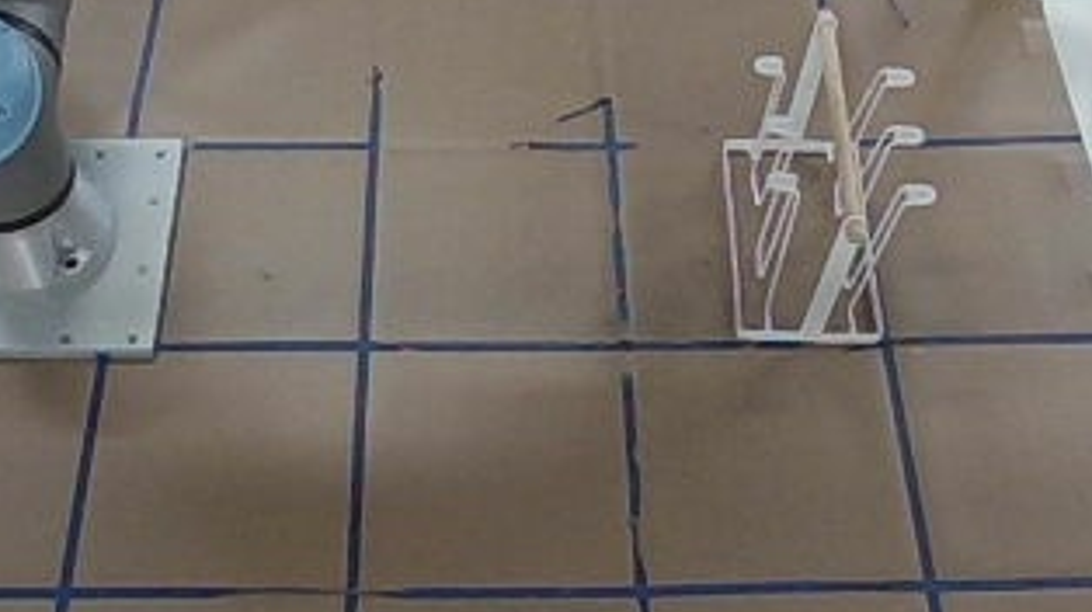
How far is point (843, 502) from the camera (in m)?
1.097
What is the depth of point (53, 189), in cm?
111.8
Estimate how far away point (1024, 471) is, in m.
1.112
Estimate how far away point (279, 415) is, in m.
1.146
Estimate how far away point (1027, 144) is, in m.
1.294
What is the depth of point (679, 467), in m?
1.118
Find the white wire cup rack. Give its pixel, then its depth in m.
(815, 210), 1.237 m
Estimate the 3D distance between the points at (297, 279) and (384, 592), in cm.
33.1
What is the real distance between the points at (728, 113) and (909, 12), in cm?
25.8
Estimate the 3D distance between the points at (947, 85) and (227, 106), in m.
0.748
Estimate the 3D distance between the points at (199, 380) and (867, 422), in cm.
59.9
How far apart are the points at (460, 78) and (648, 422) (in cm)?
44.6
